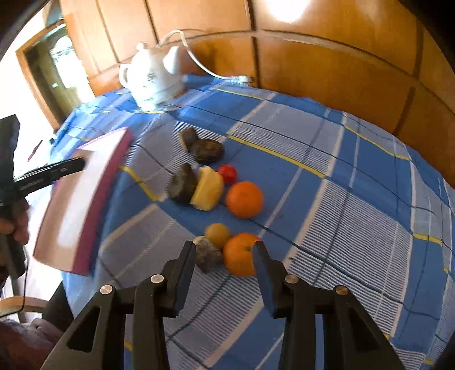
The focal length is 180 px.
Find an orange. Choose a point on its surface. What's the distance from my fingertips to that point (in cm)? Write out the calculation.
Where the fingertips would meet: at (225, 246), depth ≈ 12.9 cm
Orange: at (239, 253), depth ≈ 14.4 cm
Ahead = object depth − fingertip depth = 14.4 − 12.9 = 1.5 cm
Right of the fingertips ≈ 1.2 cm
Down from the fingertips ≈ 1.0 cm
Total distance = √(ahead² + right² + down²) = √(1.5² + 1.2² + 1.0²) = 2.2 cm
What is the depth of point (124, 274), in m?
0.16
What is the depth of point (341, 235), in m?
0.17
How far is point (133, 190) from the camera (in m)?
0.21
